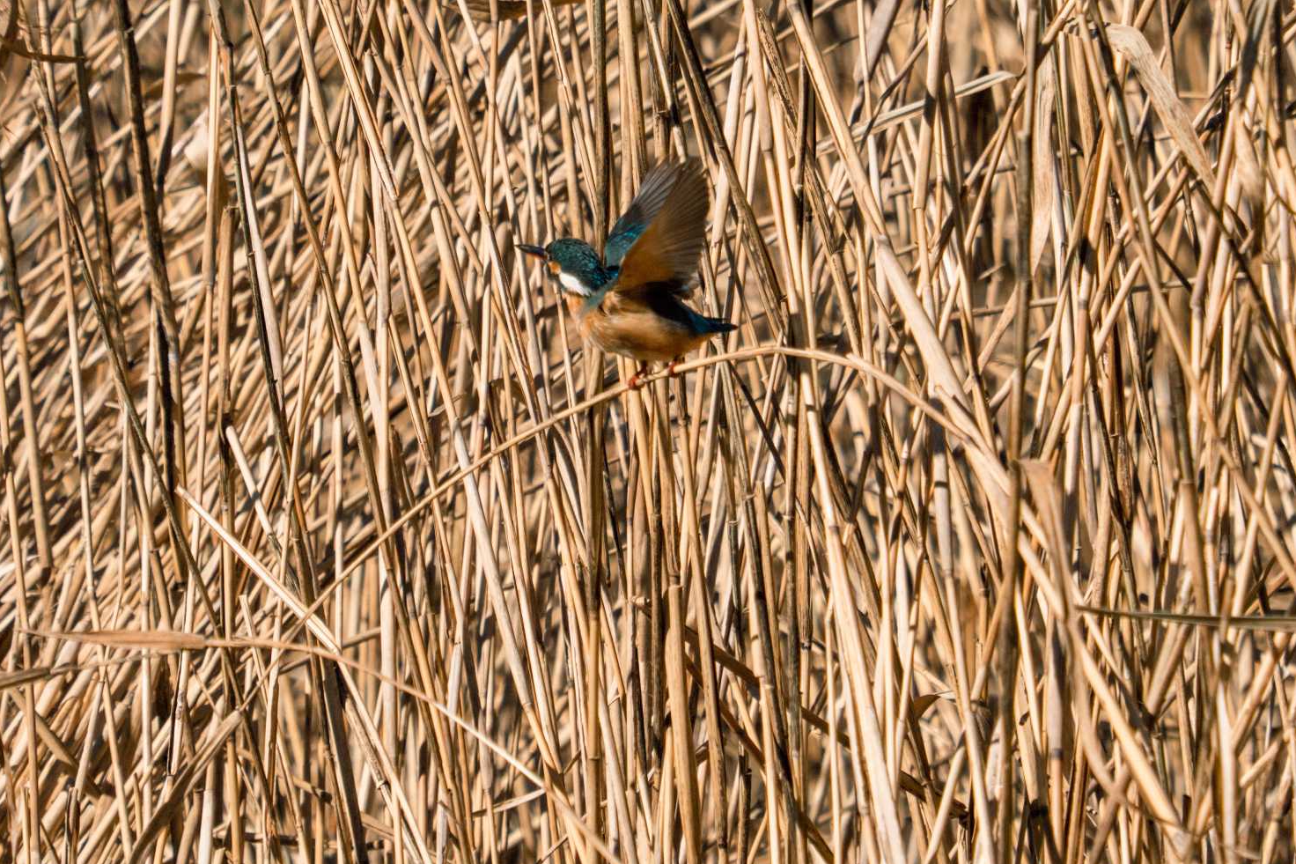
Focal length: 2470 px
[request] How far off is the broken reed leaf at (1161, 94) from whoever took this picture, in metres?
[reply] Approx. 1.540 metres
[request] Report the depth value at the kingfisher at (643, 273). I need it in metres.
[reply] Approx. 1.714 metres
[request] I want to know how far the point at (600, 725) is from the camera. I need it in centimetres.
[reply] Approx. 171.9 centimetres
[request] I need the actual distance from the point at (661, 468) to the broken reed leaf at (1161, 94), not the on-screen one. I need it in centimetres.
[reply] Approx. 42.7 centimetres
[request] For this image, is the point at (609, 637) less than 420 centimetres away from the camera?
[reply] Yes
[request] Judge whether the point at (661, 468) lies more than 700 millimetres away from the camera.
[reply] Yes
